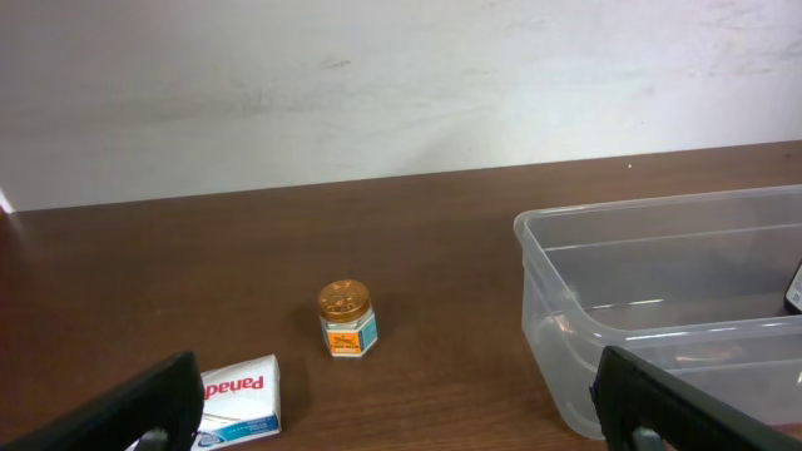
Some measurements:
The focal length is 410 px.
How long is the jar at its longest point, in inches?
2.3 in

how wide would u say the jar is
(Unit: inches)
1.5 in

